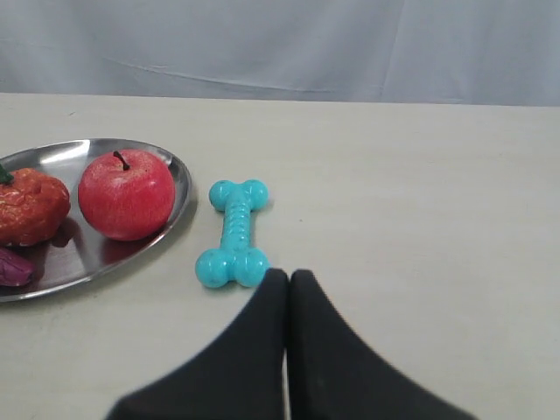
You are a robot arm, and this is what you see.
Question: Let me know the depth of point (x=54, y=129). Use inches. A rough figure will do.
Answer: Approximately 24 inches.

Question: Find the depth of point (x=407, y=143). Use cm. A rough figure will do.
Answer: 56 centimeters from the camera.

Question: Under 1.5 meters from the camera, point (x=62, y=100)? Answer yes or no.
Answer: yes

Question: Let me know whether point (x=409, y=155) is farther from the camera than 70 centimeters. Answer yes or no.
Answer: no

